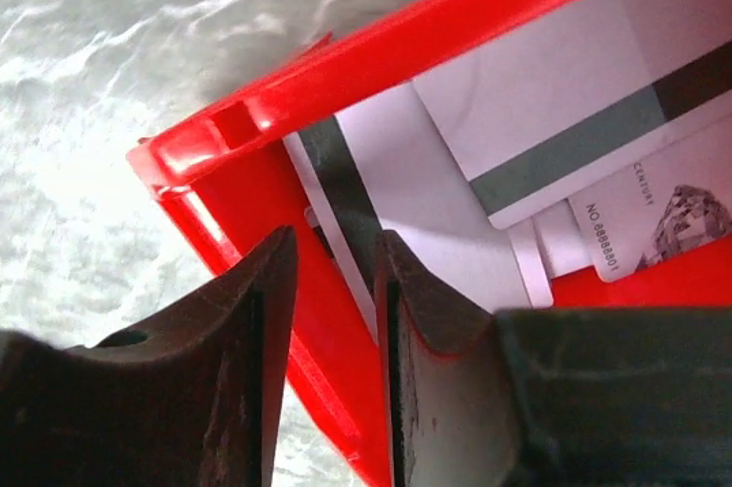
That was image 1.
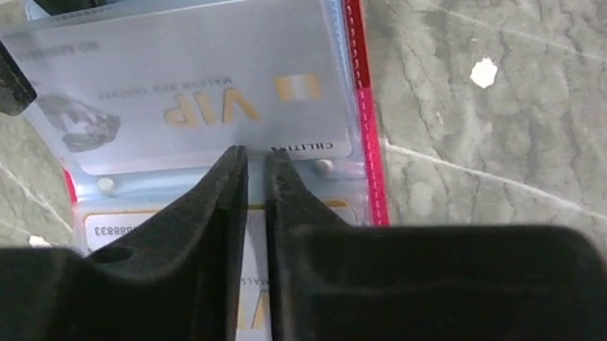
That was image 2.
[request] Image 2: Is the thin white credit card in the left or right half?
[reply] left
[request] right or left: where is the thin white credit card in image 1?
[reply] right
